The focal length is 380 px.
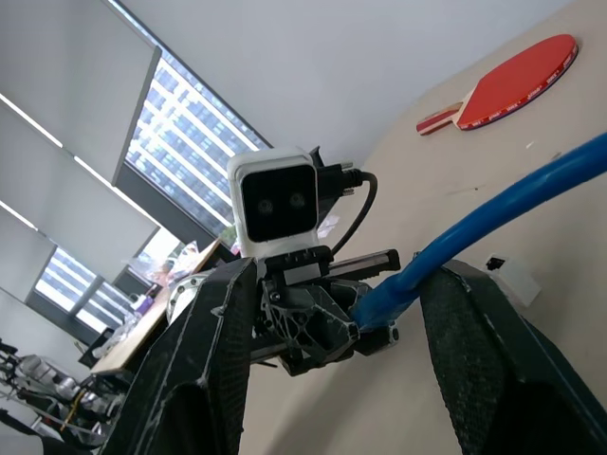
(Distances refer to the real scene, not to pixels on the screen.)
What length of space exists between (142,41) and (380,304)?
53.09 inches

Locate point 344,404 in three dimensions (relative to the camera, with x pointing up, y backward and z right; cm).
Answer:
(-15.0, -31.6, 3.9)

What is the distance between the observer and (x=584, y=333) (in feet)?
0.66

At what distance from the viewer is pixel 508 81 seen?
46.8 cm

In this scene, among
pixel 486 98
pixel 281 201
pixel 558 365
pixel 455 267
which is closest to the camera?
pixel 558 365

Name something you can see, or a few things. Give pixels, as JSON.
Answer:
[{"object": "cable", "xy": [493, 203]}]

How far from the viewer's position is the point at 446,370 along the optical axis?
7.9 cm

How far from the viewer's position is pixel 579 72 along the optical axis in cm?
38.1

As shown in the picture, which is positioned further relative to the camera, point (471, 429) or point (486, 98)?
point (486, 98)

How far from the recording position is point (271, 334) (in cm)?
19.9

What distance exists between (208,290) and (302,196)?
13.9 cm

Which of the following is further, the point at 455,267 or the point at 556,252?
the point at 556,252

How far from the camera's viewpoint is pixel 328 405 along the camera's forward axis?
0.33m

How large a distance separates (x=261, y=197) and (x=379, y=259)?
0.249 feet

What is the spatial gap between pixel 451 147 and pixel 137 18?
143.3cm

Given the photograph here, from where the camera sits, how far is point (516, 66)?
47.9 centimetres

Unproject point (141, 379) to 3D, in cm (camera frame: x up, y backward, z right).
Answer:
(-2.5, -6.0, -2.5)

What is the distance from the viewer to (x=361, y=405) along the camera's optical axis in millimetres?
299
